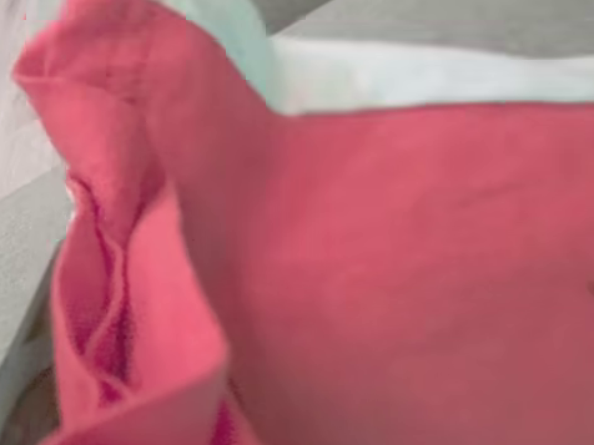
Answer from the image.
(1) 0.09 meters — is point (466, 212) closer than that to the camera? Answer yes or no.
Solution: no
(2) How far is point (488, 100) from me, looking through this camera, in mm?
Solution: 143 millimeters
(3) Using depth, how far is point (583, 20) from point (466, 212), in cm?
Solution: 10.4 centimeters
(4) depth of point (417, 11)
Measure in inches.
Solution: 9.6 inches
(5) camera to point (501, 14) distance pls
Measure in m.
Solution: 0.220 meters
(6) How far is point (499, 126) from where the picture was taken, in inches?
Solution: 5.5 inches
